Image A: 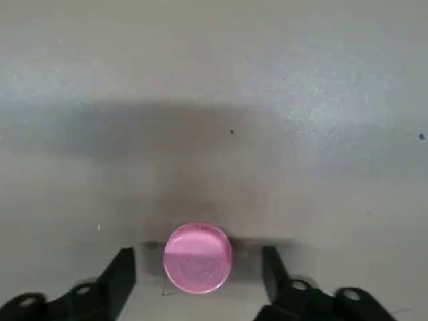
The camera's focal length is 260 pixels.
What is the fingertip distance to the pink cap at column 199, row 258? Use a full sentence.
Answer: The straight-line distance between the gripper tips and the pink cap at column 199, row 258 is 1.2 cm.
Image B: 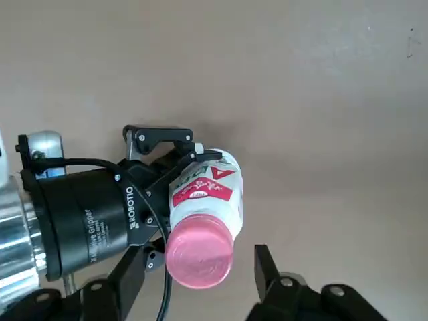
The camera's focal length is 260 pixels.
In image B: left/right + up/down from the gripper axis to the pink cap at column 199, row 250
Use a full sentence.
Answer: In the wrist camera view, aligning the jaws with the pink cap at column 199, row 250 takes a move of 0.0 cm to the left and 0.4 cm up.
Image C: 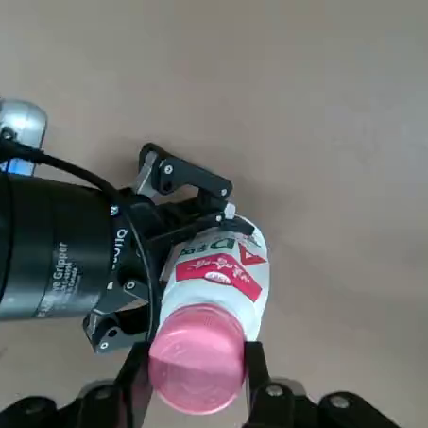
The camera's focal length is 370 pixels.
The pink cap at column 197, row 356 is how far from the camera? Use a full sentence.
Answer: The distance between the camera and the pink cap at column 197, row 356 comes out to 13.7 cm.
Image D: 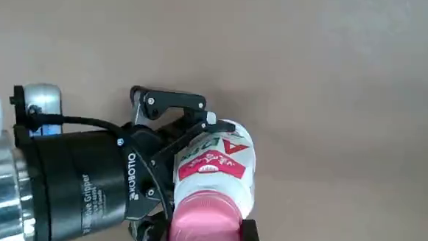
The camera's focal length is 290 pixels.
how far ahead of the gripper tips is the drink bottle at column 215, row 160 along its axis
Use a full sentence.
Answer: Looking down the gripper's axis, the fingertips are behind the drink bottle at column 215, row 160 by 4.5 cm.
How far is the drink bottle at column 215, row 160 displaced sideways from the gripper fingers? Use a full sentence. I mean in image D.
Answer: The arm's lateral step to align the jaws with the drink bottle at column 215, row 160 is 0.3 cm to the right.
